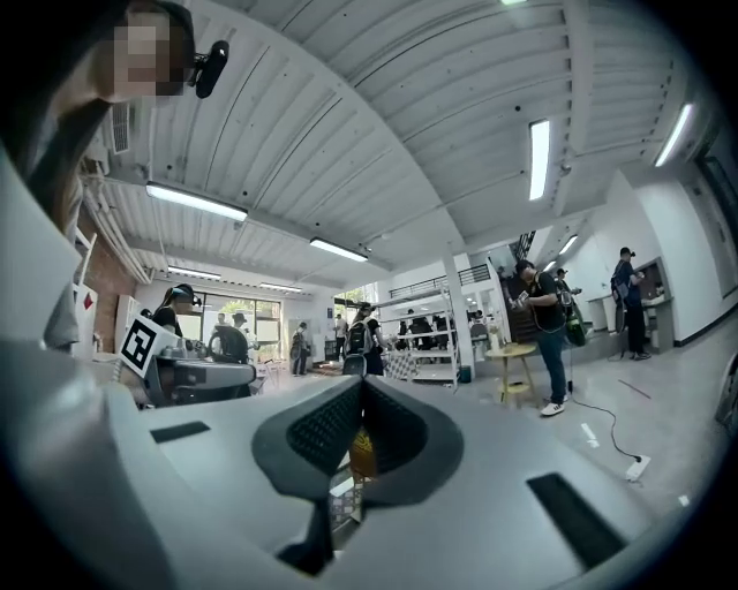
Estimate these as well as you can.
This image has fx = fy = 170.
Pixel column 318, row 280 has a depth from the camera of 468.2 cm.
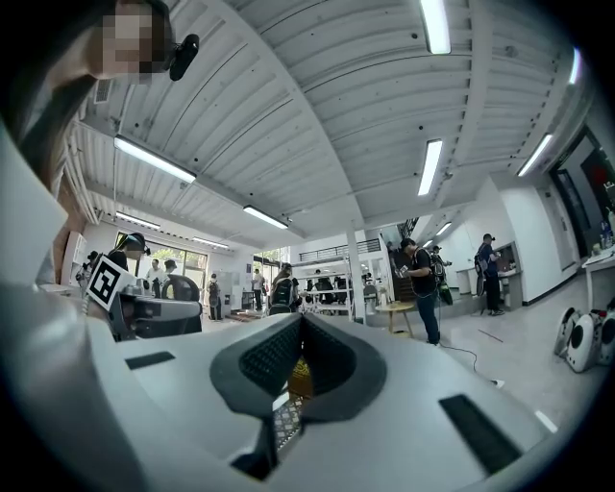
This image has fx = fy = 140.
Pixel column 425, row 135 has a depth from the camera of 138.3 cm.
